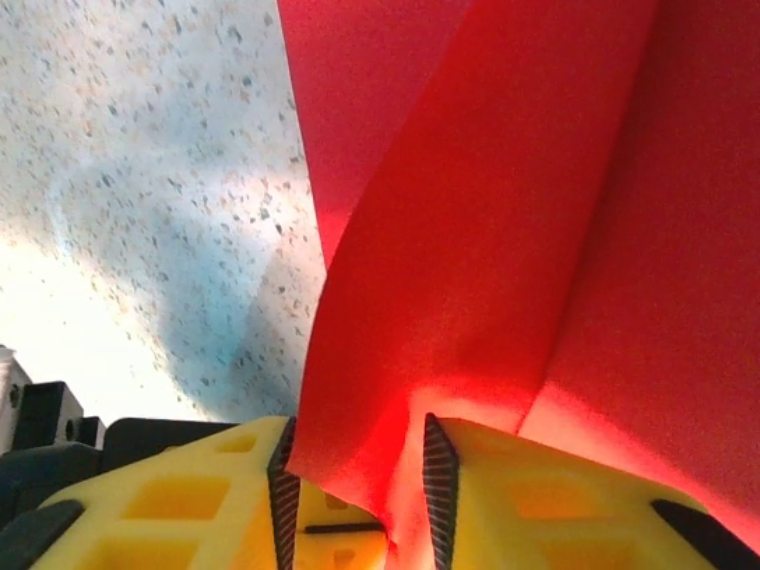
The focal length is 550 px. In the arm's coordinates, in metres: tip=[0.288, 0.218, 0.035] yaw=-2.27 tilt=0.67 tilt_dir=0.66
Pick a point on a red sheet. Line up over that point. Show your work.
Red sheet: pixel (614, 18)
Where the gripper would land: (370, 436)
Offset right in the picture ≈ 0.025 m
Offset up in the picture ≈ 0.067 m
Picture right, in the arm's axes = (cos(yaw), sin(yaw)) = (cos(-2.27), sin(-2.27)) = (-0.644, -0.765)
Picture up, in the arm's axes = (-sin(yaw), cos(yaw)) = (0.765, -0.644)
Move = offset right * picture right + offset up * picture up = 0.025 * (-0.644, -0.765) + 0.067 * (0.765, -0.644) = (0.035, -0.062) m
New position = tip + move = (0.288, 0.218) + (0.035, -0.062) = (0.323, 0.156) m
Length of the move = sqrt(0.035^2 + (-0.062)^2) = 0.071 m
Lined up already (within 0.02 m)? 0.071 >= 0.02, so no
